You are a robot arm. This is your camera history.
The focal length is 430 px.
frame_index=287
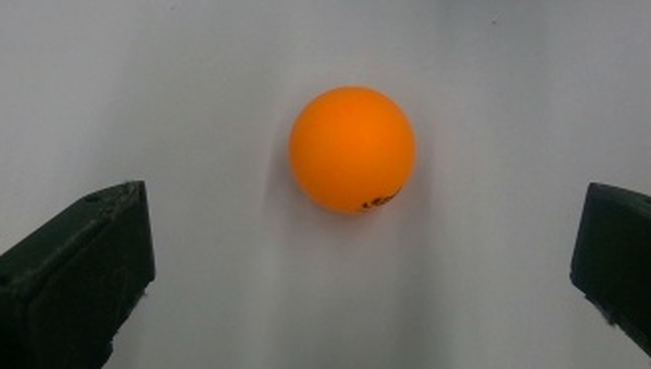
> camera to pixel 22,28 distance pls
About 7.4 in.
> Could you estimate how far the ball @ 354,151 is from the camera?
About 4.8 in.
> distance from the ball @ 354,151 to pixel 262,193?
About 2.0 in.
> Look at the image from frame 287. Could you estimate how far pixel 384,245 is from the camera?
About 6.1 in.
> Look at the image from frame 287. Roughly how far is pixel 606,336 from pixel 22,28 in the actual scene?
About 10.3 in.
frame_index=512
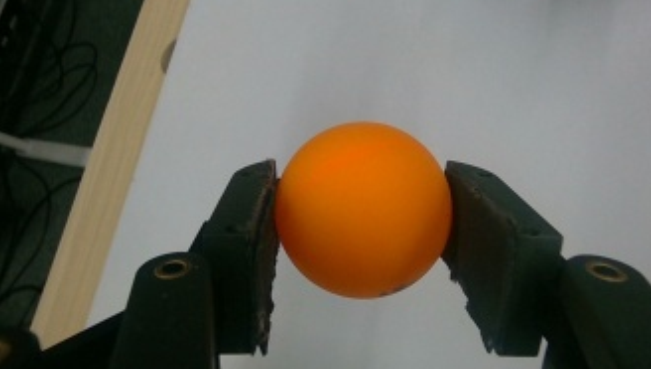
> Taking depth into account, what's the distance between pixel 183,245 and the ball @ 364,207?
About 13.9 in.
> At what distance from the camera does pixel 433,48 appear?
About 14.1 in.
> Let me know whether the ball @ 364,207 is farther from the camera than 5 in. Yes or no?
No.
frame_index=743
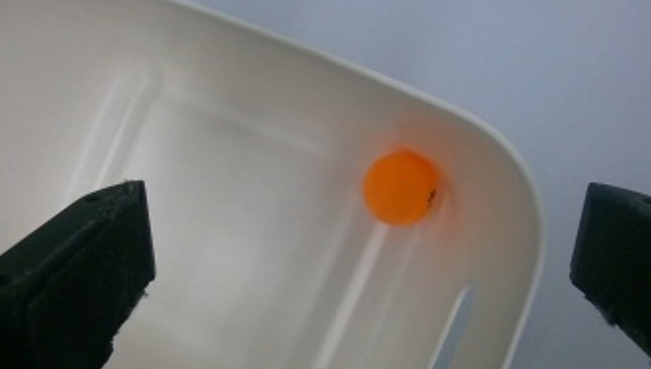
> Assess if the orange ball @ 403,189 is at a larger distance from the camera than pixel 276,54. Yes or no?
Yes.
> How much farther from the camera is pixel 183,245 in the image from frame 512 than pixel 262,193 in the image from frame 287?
9.3 in.
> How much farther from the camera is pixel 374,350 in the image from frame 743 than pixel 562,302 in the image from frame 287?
4.8 in.
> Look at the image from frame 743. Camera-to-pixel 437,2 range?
About 10.4 in.
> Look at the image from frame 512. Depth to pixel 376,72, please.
About 14.6 in.
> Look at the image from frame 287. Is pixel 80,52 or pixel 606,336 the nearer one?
Pixel 606,336.
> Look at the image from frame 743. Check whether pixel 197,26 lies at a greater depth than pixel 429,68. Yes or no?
No.
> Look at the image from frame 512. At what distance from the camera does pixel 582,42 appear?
About 12.4 in.
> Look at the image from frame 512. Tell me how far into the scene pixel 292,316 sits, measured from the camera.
About 13.6 in.
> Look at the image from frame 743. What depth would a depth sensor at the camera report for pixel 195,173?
About 11.2 in.
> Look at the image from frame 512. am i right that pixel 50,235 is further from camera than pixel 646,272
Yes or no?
Yes.
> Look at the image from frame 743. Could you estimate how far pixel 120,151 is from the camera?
About 11.4 in.
